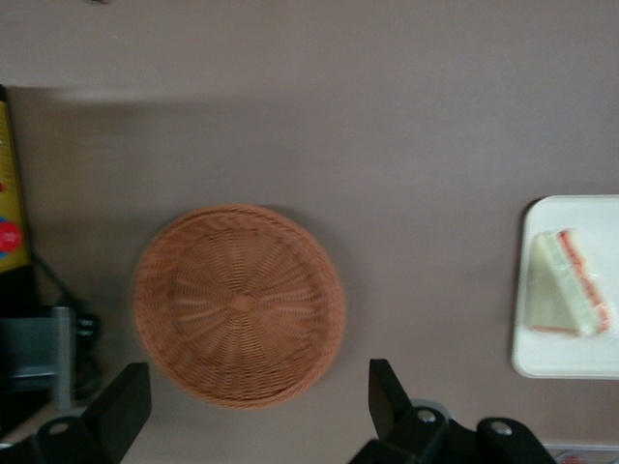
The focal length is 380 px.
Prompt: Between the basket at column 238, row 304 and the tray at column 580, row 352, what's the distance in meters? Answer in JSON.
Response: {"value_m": 0.508}

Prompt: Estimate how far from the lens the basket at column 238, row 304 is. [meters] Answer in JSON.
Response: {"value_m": 0.550}

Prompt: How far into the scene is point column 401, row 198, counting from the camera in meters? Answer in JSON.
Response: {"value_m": 0.526}

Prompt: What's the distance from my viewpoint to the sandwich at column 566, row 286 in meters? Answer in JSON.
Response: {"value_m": 0.479}

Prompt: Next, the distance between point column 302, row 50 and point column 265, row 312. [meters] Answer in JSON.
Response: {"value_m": 0.368}

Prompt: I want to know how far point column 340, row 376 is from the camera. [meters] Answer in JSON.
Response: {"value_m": 0.578}

